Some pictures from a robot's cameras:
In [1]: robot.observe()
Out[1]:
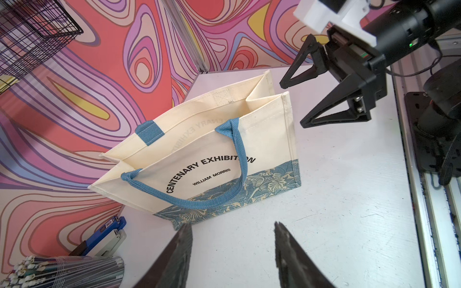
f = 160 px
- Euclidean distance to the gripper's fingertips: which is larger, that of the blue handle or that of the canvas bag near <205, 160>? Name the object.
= canvas bag
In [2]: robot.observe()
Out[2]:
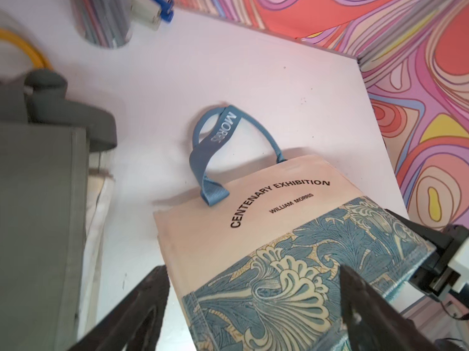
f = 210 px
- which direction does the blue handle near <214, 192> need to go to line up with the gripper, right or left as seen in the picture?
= right
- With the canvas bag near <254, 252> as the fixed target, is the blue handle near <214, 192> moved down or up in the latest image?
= down
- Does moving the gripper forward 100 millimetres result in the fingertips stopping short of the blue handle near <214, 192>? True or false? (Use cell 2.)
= True
